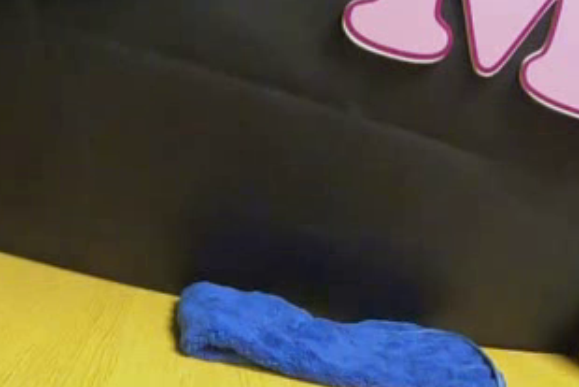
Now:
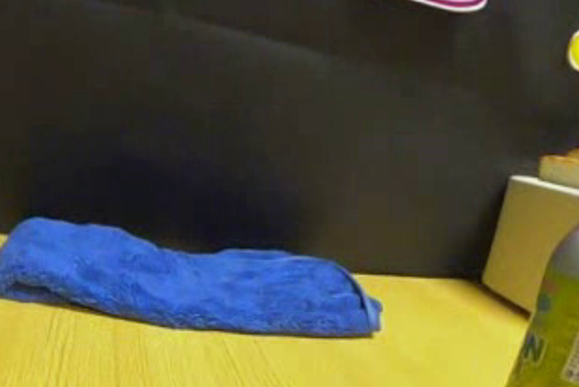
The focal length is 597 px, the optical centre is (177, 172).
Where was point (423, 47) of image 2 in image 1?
[559, 151]
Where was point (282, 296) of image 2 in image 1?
[426, 365]
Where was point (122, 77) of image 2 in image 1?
[305, 163]
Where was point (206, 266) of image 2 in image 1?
[357, 335]
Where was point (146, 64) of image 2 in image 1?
[328, 153]
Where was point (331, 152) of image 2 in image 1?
[472, 240]
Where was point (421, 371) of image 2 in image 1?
out of view
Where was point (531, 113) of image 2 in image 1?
out of view
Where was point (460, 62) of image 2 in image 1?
out of view
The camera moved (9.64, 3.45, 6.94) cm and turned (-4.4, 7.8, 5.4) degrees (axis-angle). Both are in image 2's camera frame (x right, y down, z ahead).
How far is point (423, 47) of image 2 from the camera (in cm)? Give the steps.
Match in image 1: (559, 151)
Lens distortion: too large to triangulate
Depth: about 56.6 cm
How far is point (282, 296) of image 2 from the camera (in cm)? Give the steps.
Match in image 1: (426, 365)
Lens distortion: too large to triangulate
Depth: about 49.7 cm
